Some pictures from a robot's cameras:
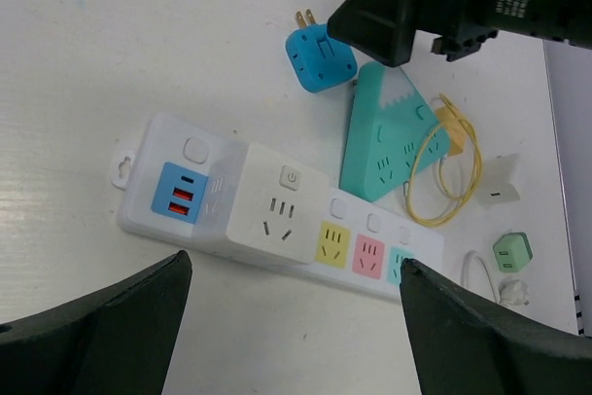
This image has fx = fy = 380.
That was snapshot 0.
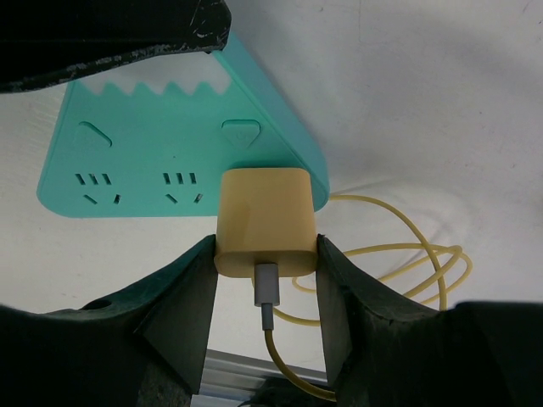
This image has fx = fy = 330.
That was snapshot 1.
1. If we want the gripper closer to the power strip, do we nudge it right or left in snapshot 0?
left
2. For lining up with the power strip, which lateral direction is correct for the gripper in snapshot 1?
left
